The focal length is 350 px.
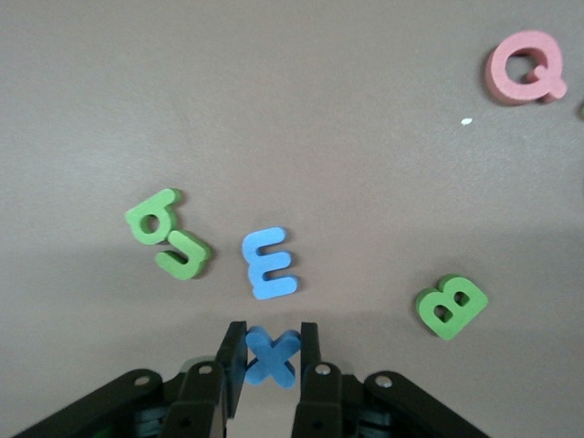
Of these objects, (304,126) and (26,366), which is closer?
(304,126)

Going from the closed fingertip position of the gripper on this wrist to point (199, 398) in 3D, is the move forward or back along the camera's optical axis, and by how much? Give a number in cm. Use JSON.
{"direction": "back", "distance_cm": 6.7}

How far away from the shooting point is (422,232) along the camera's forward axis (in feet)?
0.605

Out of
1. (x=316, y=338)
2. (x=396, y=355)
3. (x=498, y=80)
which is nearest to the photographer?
(x=316, y=338)

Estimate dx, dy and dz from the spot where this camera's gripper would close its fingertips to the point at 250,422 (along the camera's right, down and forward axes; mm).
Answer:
(-15, 53, 37)

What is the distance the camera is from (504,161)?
0.178 m

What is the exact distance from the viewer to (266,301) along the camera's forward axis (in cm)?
19.7

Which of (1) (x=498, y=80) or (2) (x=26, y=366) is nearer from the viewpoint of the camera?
(1) (x=498, y=80)

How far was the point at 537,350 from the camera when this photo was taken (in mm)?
181

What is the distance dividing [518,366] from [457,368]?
3.1 cm

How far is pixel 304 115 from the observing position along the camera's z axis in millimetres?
188

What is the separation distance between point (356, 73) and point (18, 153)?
0.663ft

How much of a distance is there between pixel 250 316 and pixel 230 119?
0.358 ft

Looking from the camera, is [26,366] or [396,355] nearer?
[396,355]

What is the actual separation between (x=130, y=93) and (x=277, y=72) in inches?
3.36

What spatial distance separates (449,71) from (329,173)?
0.260 ft

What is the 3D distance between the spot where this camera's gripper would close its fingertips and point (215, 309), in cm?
5.2

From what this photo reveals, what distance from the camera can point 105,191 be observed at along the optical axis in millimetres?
204

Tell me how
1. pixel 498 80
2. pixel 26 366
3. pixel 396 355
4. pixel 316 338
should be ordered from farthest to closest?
pixel 26 366, pixel 396 355, pixel 498 80, pixel 316 338

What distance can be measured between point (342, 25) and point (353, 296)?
0.143 m

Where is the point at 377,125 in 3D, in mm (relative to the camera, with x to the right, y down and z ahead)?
(43, -51, 184)

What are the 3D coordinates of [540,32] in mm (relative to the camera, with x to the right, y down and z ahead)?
(117, -91, 167)

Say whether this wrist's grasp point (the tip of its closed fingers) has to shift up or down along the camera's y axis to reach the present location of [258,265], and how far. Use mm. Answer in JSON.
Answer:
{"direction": "up", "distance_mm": 40}

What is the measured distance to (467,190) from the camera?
0.593 ft

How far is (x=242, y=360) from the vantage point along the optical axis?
14.9 cm

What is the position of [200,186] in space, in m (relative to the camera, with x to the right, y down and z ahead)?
(-0.053, -0.020, 0.197)

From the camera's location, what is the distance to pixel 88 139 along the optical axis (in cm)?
20.4
